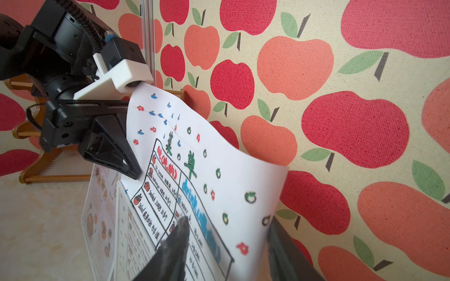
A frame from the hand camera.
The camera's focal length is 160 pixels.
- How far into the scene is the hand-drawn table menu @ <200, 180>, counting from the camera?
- 0.132 m
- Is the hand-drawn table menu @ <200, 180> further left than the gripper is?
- yes
